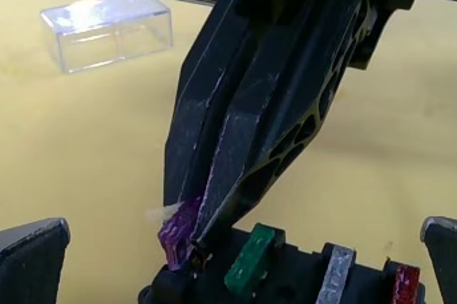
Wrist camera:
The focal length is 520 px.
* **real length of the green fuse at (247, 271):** 1.8 centimeters
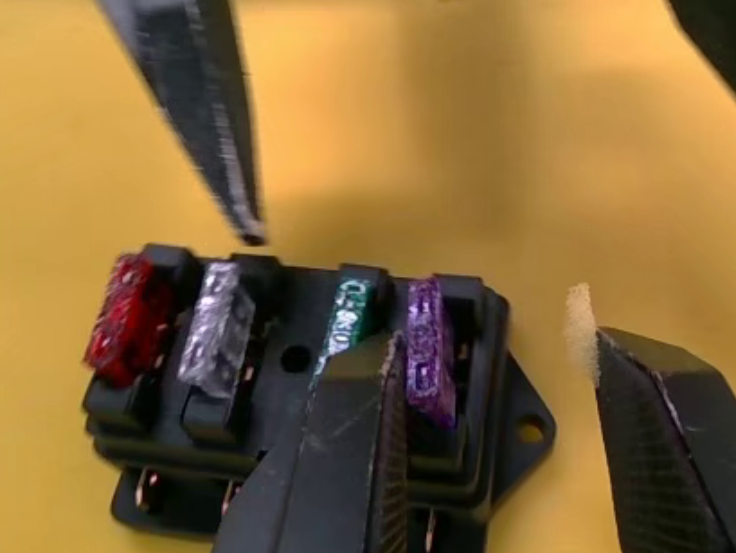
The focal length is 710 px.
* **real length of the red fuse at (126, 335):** 2.2 centimeters
